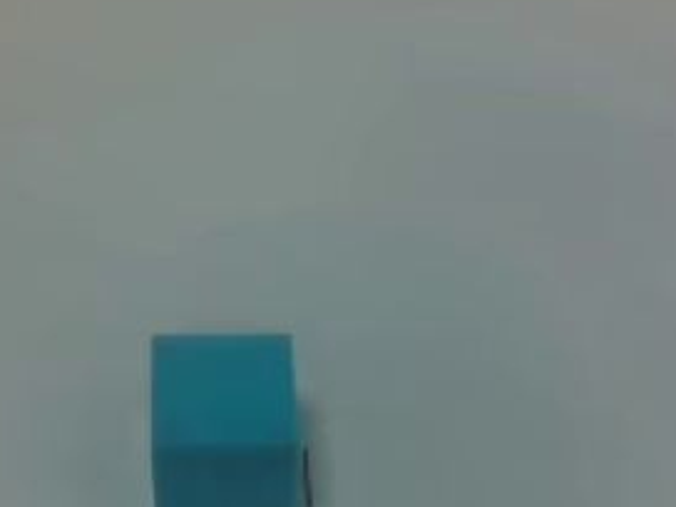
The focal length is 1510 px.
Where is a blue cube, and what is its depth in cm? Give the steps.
Position in the image: (224, 411)
Endpoints: (152, 431), (299, 431)
Span in the image = 299 - 152 = 147 px
Physical span ≈ 4.0 cm
Distance from the camera = focal length * physical span / span in the image = 1510 * 4.0 / 147 = 41.1 cm
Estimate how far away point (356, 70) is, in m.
0.57
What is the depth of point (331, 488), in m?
0.45
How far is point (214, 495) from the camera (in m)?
0.43
